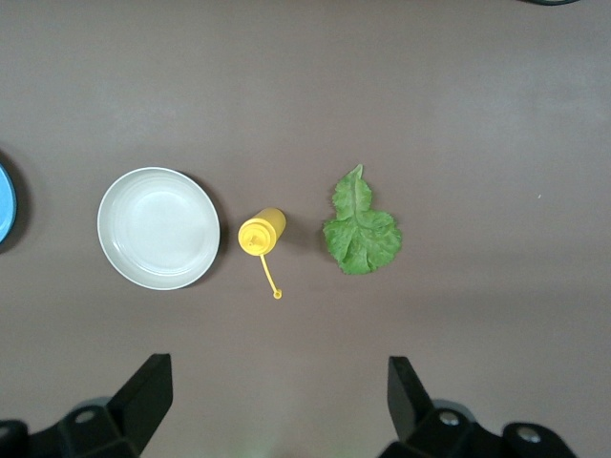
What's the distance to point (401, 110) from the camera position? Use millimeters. 556 millimeters.
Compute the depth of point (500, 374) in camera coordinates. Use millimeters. 625 millimeters.
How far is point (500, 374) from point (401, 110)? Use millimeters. 472 millimeters.
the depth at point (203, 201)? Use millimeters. 583 millimeters.
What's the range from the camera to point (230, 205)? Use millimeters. 595 millimeters.
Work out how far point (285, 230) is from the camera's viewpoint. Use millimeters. 598 millimeters.
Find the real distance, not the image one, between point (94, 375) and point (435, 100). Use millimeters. 745 millimeters.
